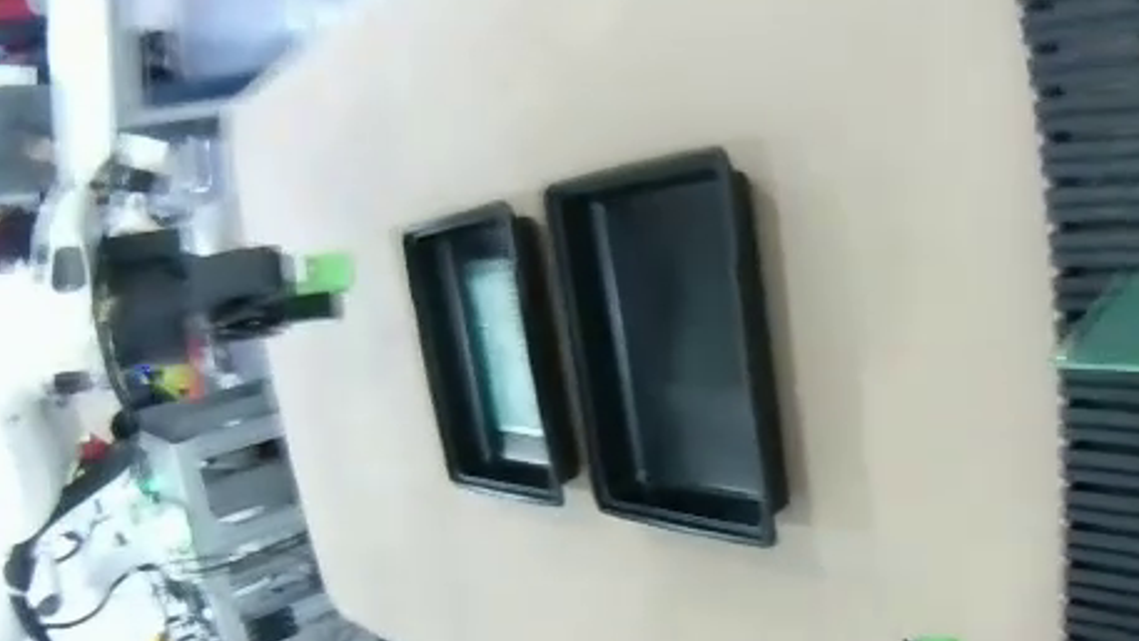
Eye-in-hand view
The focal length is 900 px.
> How long is the tray at <656, 260> in reality? Roughly is fine.
19 cm.
> Guess how far the tray at <656, 260> is from the lens. Roughly is fine.
47 cm.
